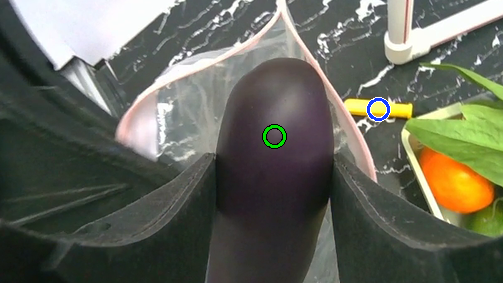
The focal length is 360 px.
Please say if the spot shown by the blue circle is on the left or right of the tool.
Right
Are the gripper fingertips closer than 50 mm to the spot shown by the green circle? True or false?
True
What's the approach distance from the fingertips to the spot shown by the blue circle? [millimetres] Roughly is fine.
203 mm
